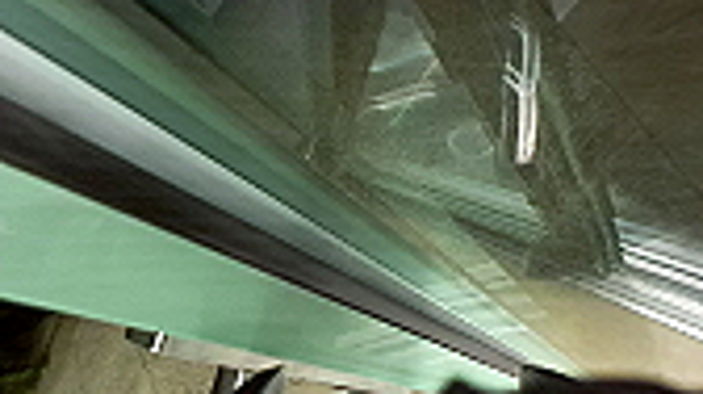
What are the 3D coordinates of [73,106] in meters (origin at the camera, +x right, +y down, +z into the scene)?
(-0.068, -0.022, 0.093)

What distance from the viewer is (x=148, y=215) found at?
10.5 cm

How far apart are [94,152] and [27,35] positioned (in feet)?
0.105

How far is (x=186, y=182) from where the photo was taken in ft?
0.400

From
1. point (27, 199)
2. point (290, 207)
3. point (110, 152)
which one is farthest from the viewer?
point (290, 207)

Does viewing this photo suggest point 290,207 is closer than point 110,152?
No

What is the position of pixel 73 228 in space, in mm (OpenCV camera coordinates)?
(-67, 8, 92)

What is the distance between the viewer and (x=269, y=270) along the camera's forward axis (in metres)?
0.137

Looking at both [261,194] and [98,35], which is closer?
[98,35]

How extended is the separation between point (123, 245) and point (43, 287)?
21 mm

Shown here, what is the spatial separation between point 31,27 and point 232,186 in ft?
0.209

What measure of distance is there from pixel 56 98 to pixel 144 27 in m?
0.027

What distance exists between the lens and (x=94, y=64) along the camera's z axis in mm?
91

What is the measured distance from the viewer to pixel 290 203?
142 mm

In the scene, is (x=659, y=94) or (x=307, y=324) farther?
(x=307, y=324)

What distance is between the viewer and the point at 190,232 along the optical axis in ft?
0.376

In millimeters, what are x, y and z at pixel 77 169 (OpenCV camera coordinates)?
(-68, -7, 95)

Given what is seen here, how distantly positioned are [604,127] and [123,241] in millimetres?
152

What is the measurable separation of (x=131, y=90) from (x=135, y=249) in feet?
0.140

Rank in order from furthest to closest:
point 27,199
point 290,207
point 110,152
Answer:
point 290,207, point 110,152, point 27,199

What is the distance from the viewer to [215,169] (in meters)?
0.120

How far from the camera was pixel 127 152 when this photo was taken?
10.8cm

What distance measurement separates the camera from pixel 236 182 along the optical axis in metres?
0.126
